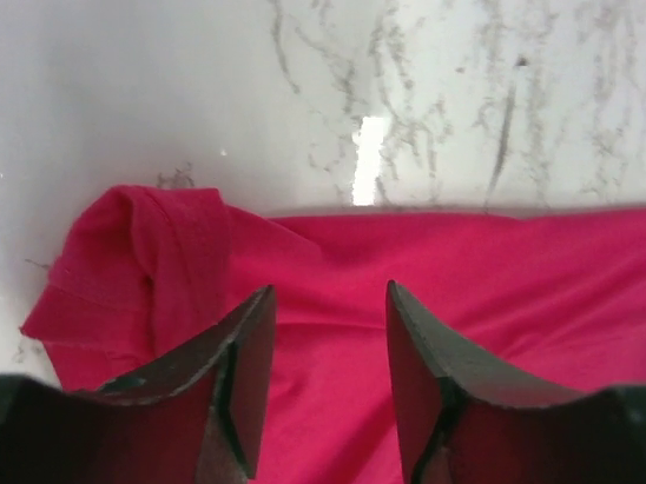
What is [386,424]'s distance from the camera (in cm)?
24.3

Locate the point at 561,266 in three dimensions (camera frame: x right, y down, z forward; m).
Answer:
(0.145, 0.015, 0.276)

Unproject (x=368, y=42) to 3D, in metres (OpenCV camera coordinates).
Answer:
(0.017, -0.073, 0.168)

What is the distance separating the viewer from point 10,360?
0.493 feet

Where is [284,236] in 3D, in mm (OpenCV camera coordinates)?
(-14, -2, 171)

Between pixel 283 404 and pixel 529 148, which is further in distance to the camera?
pixel 529 148

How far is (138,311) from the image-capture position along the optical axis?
5.85 inches

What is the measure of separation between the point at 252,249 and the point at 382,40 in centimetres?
9.1

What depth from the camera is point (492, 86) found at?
8.04 inches

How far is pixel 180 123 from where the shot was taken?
0.147 meters

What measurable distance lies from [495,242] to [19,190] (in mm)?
207

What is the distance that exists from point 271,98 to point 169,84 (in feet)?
0.112

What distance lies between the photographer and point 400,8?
16.8cm

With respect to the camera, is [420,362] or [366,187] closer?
[420,362]

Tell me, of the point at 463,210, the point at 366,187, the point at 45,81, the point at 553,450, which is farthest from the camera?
the point at 463,210

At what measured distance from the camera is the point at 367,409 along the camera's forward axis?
23.7 cm

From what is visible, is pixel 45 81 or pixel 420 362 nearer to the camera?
pixel 420 362

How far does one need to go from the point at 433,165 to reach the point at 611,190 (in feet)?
0.502

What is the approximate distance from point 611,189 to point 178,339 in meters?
0.270

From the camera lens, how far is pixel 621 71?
244mm

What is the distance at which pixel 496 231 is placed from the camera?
236mm

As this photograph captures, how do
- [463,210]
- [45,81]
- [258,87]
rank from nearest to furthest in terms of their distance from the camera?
[45,81] → [258,87] → [463,210]

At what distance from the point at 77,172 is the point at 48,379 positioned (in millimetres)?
74
